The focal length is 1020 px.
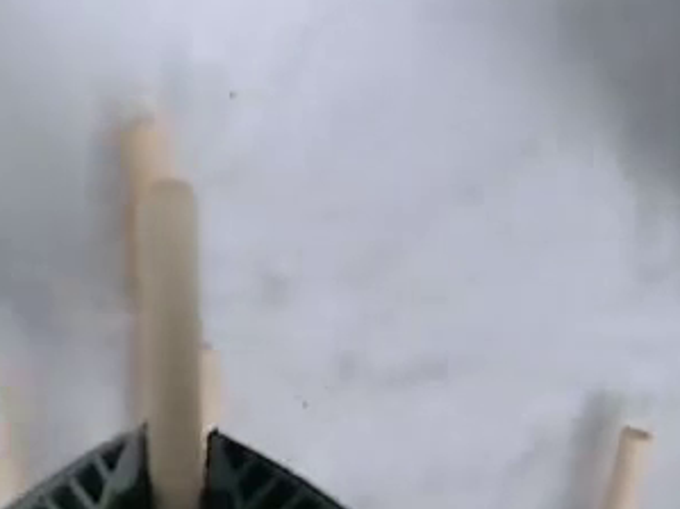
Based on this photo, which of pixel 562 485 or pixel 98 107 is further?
pixel 562 485

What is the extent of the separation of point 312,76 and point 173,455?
55 millimetres

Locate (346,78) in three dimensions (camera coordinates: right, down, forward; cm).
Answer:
(0.1, -2.4, 14.2)

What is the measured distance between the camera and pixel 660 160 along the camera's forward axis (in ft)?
0.49

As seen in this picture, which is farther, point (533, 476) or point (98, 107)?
point (533, 476)

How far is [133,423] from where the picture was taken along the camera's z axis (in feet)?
0.50

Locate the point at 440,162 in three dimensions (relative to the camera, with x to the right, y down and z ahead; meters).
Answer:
(0.014, -0.013, 0.147)

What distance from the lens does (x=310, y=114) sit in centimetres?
14.3

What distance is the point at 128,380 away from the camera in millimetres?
150

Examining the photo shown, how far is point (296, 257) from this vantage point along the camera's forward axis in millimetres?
148

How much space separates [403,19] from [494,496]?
7.4 centimetres

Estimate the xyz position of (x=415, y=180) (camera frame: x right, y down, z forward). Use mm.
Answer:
(11, -10, 147)

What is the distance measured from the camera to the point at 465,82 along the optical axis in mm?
145

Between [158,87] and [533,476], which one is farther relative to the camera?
[533,476]

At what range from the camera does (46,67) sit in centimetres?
13.7

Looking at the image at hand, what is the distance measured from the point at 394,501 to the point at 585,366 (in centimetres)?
3.5

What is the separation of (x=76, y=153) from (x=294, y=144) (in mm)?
31

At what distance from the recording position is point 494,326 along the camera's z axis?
0.15 metres

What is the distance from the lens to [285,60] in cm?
14.1

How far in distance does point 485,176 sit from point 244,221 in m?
0.04

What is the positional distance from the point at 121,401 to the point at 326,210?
4.2 cm
